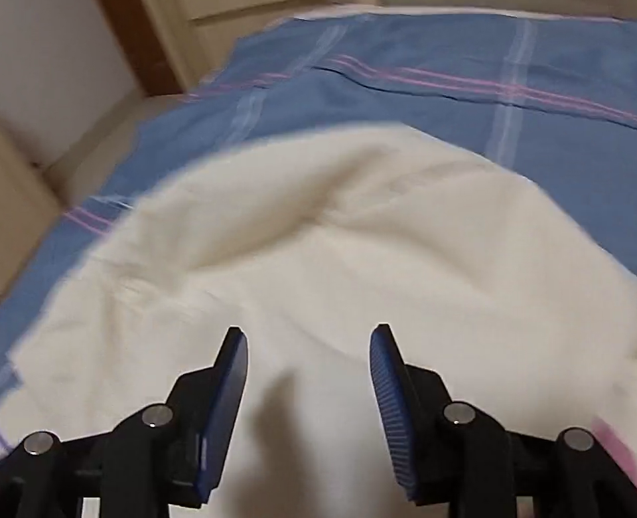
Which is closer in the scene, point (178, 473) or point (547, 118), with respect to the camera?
point (178, 473)

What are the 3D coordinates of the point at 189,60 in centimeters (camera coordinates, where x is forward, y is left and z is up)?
(112.9, 40.4, 61.7)

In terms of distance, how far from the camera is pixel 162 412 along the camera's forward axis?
0.078 meters

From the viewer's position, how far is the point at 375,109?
17.54 inches

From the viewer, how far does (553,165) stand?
333mm

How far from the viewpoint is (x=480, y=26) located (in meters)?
0.558

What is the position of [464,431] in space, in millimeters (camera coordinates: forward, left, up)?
(72, -29, -34)

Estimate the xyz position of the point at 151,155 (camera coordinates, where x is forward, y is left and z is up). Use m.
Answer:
(0.532, 0.236, 0.144)

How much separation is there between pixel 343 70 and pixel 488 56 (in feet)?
0.685

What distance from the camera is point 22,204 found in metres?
1.157

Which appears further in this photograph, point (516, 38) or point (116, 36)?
point (116, 36)

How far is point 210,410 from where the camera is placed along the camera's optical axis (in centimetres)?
8.4

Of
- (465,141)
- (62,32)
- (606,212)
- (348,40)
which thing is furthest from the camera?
(62,32)

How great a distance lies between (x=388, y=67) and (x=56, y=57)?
183.6 cm

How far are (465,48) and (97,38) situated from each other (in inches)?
78.11

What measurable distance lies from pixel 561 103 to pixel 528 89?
0.154 feet

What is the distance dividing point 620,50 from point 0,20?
2.155 metres

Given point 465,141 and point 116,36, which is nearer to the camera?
point 465,141

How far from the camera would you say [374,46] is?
0.550 metres

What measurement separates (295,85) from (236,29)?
73.7 centimetres

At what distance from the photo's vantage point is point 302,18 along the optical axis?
2.482 ft

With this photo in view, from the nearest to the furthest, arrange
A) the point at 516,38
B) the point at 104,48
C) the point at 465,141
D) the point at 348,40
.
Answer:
the point at 465,141 < the point at 516,38 < the point at 348,40 < the point at 104,48

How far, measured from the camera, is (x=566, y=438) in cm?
6.7
